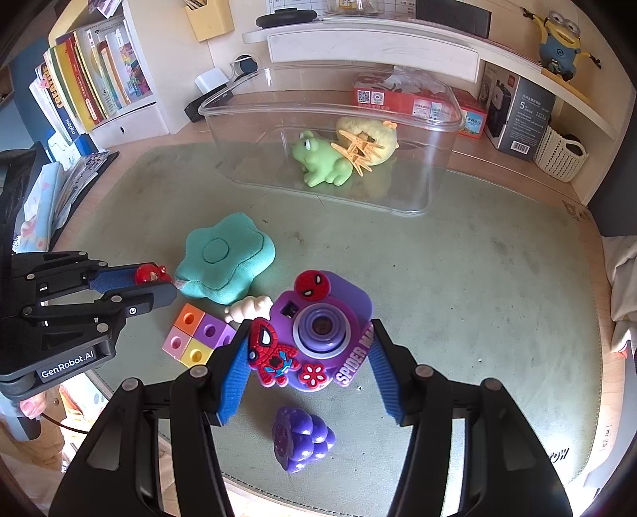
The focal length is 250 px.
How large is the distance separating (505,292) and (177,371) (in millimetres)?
271

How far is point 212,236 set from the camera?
0.183 meters

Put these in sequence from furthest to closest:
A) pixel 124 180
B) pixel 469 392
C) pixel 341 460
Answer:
pixel 124 180
pixel 341 460
pixel 469 392

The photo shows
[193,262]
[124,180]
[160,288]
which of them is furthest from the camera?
[124,180]

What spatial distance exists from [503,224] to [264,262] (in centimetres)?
23.7

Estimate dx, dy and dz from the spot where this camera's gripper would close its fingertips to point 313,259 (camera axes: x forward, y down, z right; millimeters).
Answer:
(64, -36, 0)

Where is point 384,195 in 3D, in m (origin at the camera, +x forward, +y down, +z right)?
(0.204, -0.056, 0.064)

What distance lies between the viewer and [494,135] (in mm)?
269

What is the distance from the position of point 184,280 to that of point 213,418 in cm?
12.7

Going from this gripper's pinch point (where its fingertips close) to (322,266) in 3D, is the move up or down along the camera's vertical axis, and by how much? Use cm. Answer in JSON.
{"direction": "up", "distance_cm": 3.0}

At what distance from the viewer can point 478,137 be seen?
28.5cm

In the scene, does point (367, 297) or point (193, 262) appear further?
point (193, 262)

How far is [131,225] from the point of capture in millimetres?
246

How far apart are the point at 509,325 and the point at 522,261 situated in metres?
0.072

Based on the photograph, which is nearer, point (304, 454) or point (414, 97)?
point (304, 454)

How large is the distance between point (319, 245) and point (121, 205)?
30.6 cm

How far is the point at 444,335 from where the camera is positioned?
149 millimetres

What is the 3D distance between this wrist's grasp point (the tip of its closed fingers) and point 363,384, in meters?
0.055

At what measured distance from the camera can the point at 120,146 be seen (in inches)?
16.90

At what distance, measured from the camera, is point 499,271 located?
168 mm

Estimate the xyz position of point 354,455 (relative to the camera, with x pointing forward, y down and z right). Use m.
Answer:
(0.113, 0.122, 0.026)

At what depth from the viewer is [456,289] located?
0.166 meters

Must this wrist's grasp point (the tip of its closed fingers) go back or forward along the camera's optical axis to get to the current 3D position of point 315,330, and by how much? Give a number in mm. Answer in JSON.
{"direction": "back", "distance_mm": 31}

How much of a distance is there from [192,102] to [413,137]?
16.73 inches

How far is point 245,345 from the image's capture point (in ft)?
0.311

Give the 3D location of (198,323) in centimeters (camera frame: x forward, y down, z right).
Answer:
(15.0, 4.4, -7.8)

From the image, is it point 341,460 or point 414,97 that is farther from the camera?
point 414,97
